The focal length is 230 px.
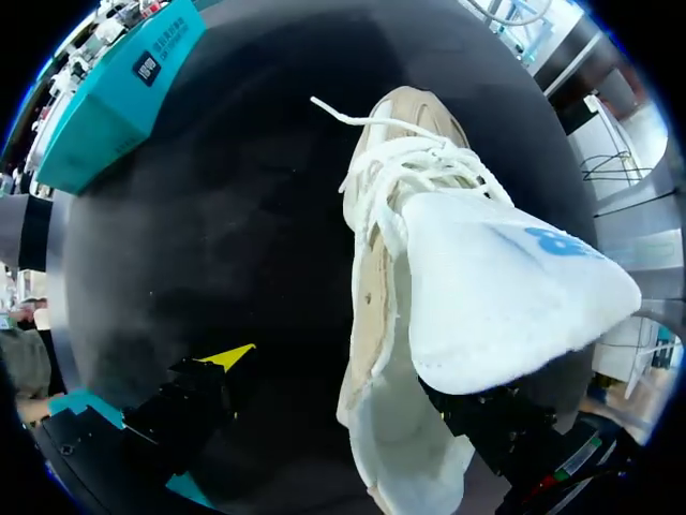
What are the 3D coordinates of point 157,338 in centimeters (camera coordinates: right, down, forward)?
(-20.1, 8.3, 17.7)

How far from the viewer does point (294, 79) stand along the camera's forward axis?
0.193 m

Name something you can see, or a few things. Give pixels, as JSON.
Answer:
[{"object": "white tongue", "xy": [493, 291]}]

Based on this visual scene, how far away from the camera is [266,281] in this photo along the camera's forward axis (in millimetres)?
179

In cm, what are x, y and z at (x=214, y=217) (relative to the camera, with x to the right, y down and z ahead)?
(-11.6, -4.2, 18.4)

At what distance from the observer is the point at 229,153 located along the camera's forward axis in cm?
18.8

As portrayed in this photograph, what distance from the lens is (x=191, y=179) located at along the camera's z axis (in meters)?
0.188

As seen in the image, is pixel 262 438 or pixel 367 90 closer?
pixel 262 438

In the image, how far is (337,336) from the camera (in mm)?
174

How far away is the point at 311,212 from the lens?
0.181 m

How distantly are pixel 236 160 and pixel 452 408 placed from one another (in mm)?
243

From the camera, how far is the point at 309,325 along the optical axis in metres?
0.175

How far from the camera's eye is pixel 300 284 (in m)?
0.178

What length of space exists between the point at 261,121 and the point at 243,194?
8.4 centimetres

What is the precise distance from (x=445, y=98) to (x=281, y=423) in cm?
38.0

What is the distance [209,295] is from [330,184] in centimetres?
14.6

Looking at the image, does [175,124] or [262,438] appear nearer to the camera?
[262,438]
